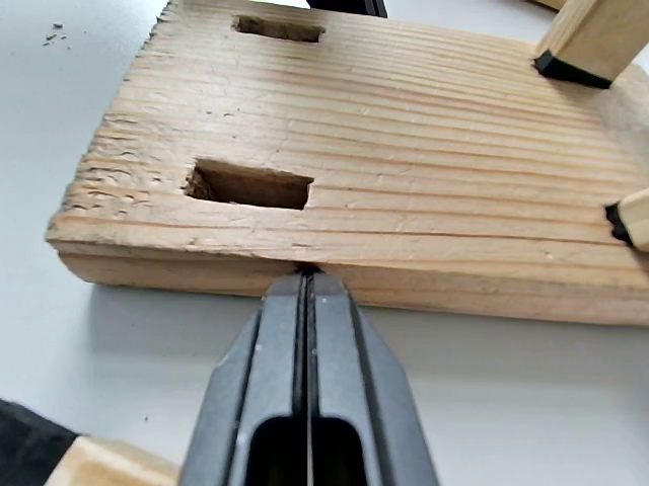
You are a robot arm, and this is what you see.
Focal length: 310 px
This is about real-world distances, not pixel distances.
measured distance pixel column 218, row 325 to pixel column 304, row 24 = 13.5 cm
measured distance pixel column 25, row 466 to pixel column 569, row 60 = 23.5 cm
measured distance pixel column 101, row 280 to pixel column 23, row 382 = 3.4 cm
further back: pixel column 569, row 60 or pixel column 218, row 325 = Pixel column 569, row 60
